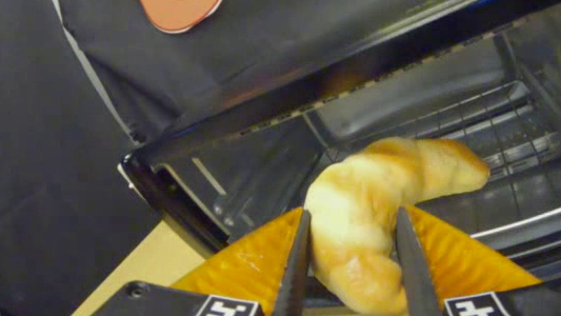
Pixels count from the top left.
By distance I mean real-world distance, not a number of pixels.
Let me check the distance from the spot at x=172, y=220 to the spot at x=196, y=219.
1.9cm

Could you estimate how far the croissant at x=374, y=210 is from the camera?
13.4cm

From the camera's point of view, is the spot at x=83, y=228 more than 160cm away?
No

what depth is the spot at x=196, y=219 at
25.9cm

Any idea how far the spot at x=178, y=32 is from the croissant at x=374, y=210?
71.7cm

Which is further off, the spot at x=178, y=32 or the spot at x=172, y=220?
The spot at x=178, y=32

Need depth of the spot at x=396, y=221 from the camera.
13.5cm

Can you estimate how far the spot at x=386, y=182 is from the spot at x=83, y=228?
90.0cm

